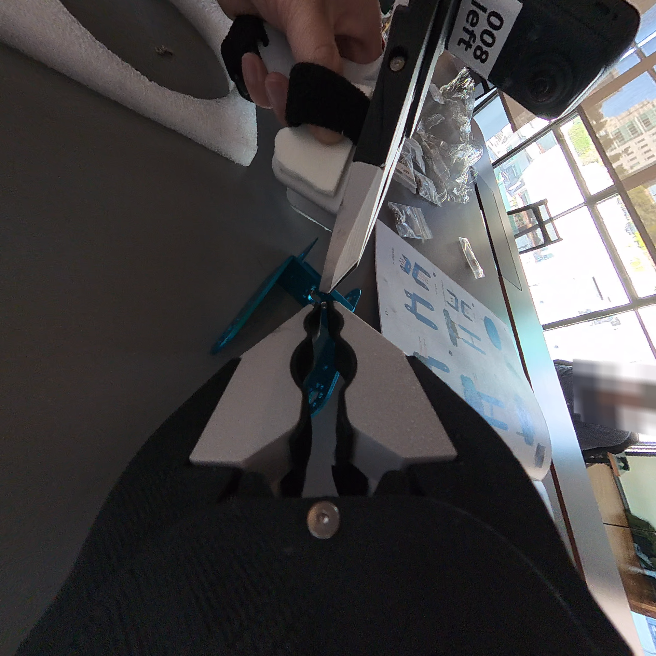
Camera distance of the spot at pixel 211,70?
18.2 centimetres
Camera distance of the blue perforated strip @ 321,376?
13.9 centimetres
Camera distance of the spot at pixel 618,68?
291.1 centimetres
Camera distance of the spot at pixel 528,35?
13.1 centimetres
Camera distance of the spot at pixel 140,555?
4.6 centimetres
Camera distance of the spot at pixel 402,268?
26.3 centimetres
